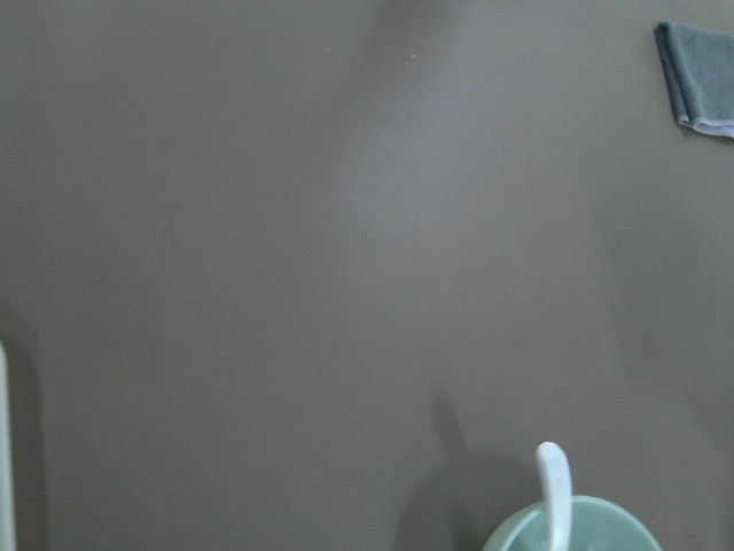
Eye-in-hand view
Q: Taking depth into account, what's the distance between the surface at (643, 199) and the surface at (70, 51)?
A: 46.4 cm.
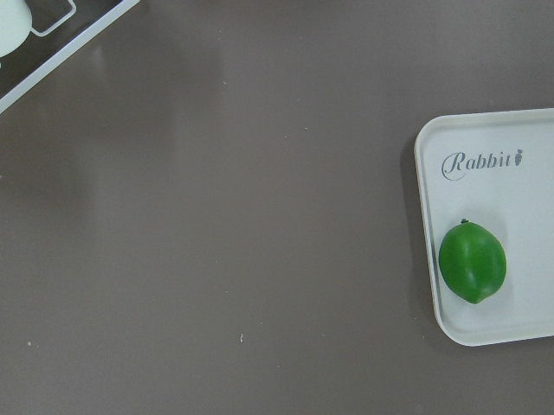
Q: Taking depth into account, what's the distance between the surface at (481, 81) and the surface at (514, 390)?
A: 30.8 cm.
